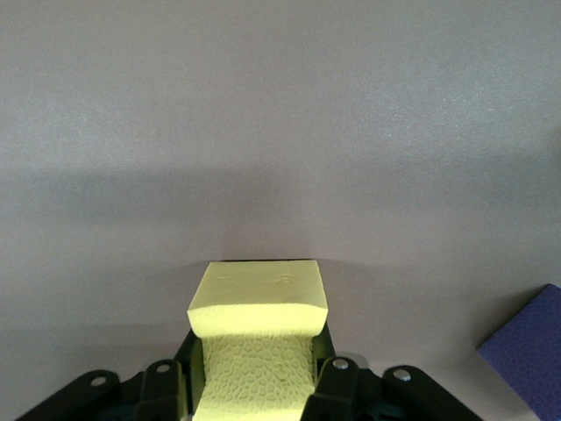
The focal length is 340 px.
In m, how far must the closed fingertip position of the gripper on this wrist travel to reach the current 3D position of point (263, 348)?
0.03

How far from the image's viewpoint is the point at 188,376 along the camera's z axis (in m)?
0.12

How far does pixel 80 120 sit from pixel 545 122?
0.852 feet

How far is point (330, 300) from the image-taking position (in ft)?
0.67

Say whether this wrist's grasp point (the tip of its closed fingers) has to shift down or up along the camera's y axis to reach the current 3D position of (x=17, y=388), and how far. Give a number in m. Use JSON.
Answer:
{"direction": "down", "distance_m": 0.056}

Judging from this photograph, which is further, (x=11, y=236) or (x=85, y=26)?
(x=11, y=236)

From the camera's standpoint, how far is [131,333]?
0.21 meters

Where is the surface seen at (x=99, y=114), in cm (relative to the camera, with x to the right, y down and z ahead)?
(-10.3, -5.5, 19.0)

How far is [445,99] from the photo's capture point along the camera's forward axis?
0.604 ft

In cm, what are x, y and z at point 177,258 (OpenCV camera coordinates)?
(-6.3, 2.8, 20.3)

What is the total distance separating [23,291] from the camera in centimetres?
21.0

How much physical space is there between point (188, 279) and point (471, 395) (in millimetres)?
192

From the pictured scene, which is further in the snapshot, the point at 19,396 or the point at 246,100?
the point at 19,396

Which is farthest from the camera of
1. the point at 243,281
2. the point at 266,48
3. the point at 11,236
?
the point at 11,236

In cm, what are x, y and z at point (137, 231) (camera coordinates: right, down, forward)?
(-8.6, 1.2, 20.1)

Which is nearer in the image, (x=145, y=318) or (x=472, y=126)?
(x=472, y=126)

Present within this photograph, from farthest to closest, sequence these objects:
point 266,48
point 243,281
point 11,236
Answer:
point 11,236 → point 266,48 → point 243,281

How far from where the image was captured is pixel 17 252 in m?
0.20

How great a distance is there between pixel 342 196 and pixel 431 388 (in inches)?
4.44

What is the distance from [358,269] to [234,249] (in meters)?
0.07

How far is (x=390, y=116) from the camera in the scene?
186 millimetres

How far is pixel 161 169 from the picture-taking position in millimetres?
195

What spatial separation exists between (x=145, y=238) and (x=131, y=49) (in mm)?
106

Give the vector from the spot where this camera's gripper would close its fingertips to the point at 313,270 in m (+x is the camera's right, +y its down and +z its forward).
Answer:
(0.027, -0.029, 0.017)

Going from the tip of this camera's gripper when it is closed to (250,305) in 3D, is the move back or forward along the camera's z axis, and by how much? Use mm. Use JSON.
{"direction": "back", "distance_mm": 29}

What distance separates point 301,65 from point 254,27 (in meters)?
0.03

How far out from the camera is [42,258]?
0.20 meters
